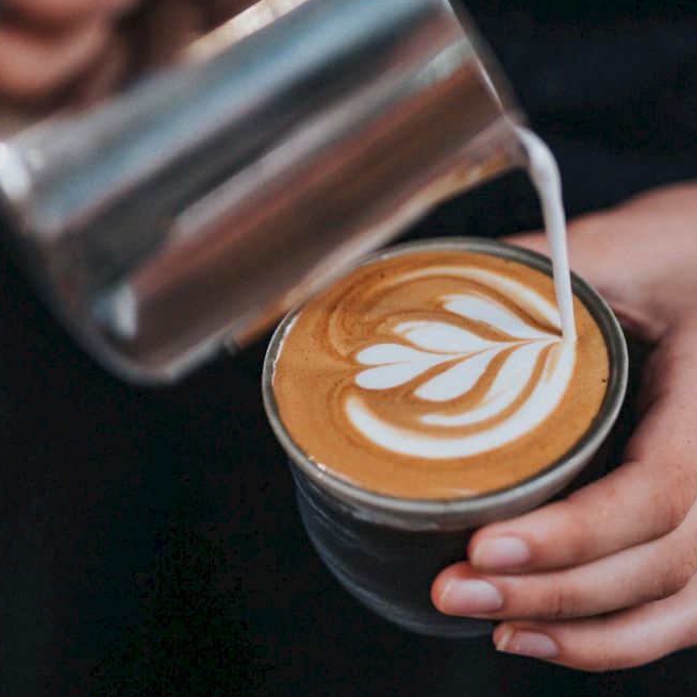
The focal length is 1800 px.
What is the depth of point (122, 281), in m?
0.346
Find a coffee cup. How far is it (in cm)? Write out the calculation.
Position in the image: (444, 525)
Edge pixels: (344, 586), (574, 280)
Span in pixels = sqrt((574 - 344)**2 + (586 - 280)**2) = 383 px
True span ~ 8.7 cm
Distance from the camera = focal length * true span / span in pixels = 1800 * 8.7 / 383 = 40.9 cm
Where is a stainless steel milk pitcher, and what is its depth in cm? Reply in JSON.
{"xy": [246, 134], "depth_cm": 34.2}
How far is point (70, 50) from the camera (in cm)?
32.7
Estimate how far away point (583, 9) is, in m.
0.474
